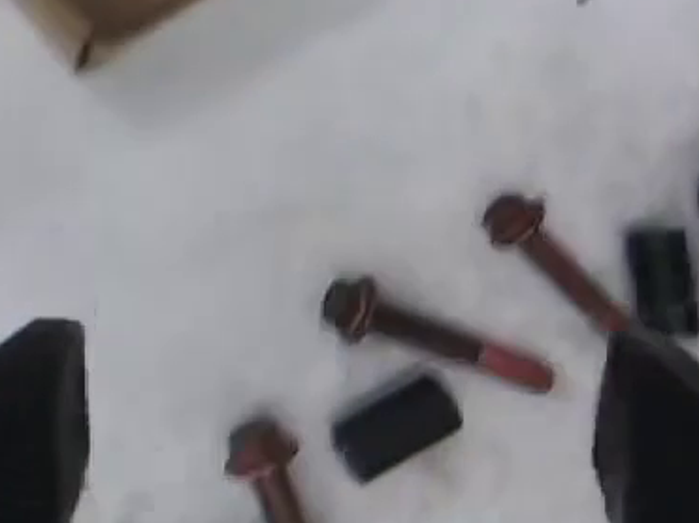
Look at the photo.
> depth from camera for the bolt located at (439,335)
Approx. 26.2 centimeters.
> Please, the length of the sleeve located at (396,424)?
Approx. 3.5 centimeters.
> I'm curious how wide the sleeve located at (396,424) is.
Approx. 1.9 centimeters.
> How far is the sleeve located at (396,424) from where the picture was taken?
Approx. 24.8 centimeters.
